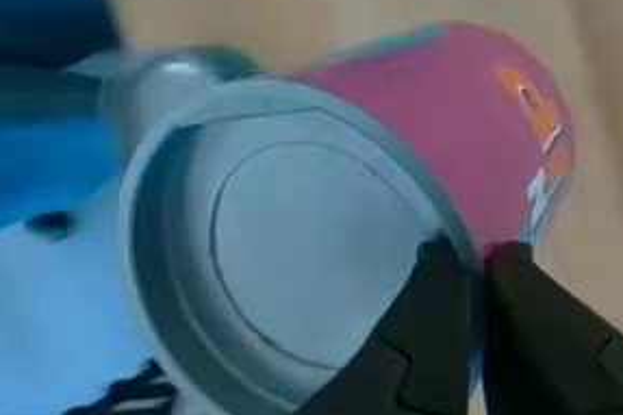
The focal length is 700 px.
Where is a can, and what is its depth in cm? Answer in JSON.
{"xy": [307, 170], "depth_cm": 11.4}
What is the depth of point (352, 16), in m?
0.29
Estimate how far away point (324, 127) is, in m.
0.11
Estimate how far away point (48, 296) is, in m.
1.50
